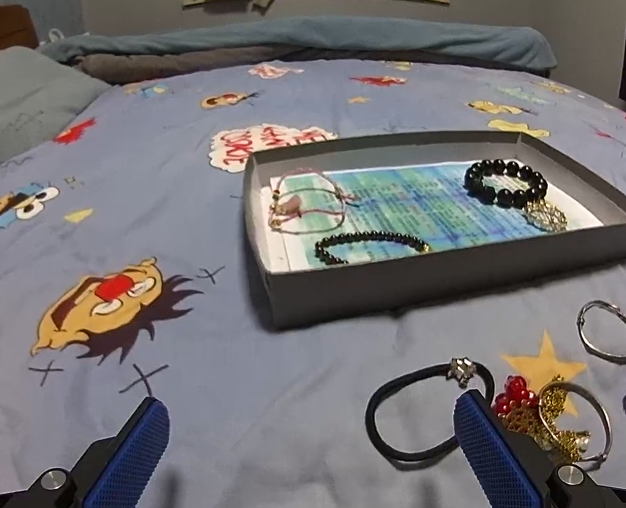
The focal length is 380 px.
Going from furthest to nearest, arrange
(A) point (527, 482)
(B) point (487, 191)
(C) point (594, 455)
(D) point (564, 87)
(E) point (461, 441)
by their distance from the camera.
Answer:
1. (D) point (564, 87)
2. (B) point (487, 191)
3. (C) point (594, 455)
4. (E) point (461, 441)
5. (A) point (527, 482)

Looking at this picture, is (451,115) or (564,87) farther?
(564,87)

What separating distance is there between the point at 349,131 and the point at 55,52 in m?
1.195

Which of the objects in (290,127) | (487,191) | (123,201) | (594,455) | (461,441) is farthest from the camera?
(290,127)

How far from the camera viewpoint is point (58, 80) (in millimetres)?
795

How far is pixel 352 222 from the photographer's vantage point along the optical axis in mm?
277

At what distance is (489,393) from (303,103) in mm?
572

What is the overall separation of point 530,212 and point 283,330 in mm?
223

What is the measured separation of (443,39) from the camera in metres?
1.070

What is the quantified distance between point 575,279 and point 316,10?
2.303 meters

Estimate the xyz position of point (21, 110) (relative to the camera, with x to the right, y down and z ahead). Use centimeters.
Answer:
(-61.0, -32.8, 58.1)

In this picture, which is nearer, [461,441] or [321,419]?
[461,441]

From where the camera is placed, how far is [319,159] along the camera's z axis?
34.1 centimetres

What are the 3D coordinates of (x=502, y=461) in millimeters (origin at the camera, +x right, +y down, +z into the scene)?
(46, 48, 71)

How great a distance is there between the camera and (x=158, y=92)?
0.774m

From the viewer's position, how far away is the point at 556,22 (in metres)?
1.683

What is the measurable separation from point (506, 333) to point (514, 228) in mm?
117

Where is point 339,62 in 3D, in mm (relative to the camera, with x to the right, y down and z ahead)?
(82, -595, 1055)

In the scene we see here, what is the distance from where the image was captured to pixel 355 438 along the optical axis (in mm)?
136

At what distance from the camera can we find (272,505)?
0.375 ft

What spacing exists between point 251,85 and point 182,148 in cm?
39.3

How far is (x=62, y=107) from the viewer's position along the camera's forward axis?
69.6cm

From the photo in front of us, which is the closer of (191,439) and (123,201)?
(191,439)
